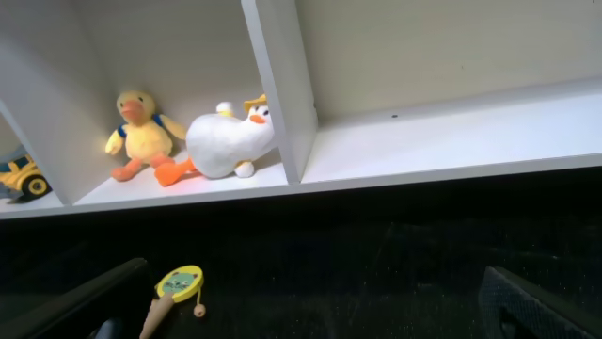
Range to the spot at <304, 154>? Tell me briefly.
That's 34.9cm.
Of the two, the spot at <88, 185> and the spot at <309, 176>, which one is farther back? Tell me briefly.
That would be the spot at <88, 185>.
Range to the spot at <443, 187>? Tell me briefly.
I'd estimate 37.2cm.
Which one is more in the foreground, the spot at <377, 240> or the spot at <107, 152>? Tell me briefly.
It looks like the spot at <377, 240> is nearer.
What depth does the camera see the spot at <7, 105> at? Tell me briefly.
It's about 33.6cm away.
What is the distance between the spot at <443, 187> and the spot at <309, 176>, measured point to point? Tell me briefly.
Roughly 17.0cm in a straight line.
